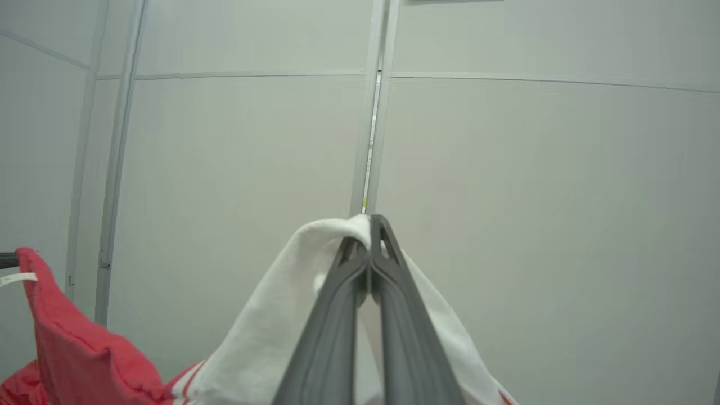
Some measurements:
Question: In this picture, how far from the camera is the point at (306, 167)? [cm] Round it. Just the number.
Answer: 66

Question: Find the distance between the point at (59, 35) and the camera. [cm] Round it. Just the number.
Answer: 71

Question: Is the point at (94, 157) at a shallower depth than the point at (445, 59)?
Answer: nope

